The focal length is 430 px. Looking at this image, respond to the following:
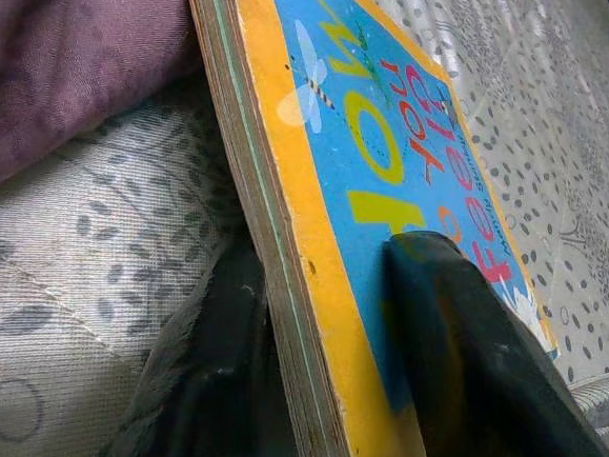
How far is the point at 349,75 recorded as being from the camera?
132mm

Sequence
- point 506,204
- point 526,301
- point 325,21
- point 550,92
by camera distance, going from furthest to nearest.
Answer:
1. point 550,92
2. point 506,204
3. point 526,301
4. point 325,21

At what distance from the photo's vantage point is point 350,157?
0.363ft

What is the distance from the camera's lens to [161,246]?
9.5 cm

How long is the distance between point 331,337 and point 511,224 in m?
0.17

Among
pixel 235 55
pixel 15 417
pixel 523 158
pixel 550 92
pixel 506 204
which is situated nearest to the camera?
pixel 15 417

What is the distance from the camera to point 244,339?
6.6 centimetres

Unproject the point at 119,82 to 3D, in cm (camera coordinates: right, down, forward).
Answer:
(-3.6, -2.9, 8.3)

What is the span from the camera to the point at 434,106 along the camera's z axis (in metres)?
0.19

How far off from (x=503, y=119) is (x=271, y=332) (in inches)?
9.20

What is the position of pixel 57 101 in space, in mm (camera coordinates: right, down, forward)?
(-42, -22, 72)

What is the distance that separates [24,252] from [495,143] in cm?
23.2

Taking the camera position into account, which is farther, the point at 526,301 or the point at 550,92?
the point at 550,92

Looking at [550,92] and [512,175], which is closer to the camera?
[512,175]

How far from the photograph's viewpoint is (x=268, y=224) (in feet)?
0.28

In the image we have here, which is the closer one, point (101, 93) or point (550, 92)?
point (101, 93)

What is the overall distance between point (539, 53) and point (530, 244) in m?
0.24

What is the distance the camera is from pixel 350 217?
0.323ft

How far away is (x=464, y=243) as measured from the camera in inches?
5.83

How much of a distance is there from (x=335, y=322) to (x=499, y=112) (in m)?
0.23

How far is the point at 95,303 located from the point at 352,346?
5.1cm

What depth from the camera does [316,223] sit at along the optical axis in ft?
0.29

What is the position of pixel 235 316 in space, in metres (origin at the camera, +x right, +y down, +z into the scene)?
(-0.011, 0.014, 0.070)
